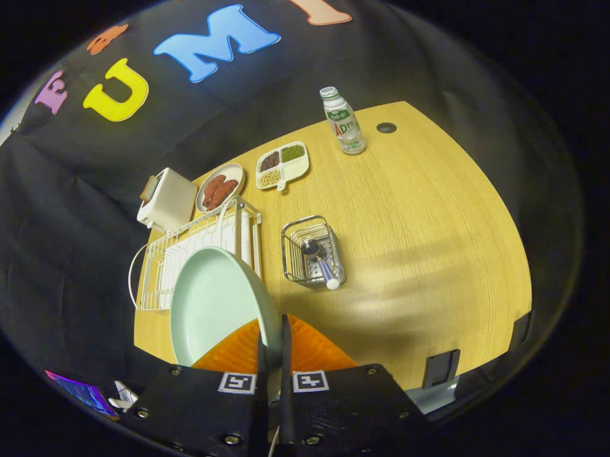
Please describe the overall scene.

A gripper with orange fingers is holding a pale green dish over a light wooden table. On the table are a white dish rack, a white toaster, a plate of brownish-red food, a divided dish, a metal wire basket and a bottle. Behind the table is a dark cloth with large colorful letters on it.

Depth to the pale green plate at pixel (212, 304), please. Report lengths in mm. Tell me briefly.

Looks like 200 millimetres.

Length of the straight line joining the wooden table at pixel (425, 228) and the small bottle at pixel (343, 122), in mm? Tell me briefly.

Around 285 millimetres.

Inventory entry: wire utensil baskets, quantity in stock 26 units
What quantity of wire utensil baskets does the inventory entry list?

26 units

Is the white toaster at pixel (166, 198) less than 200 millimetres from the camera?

no

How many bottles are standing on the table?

One bottle

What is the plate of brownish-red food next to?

It is next to the white toaster.

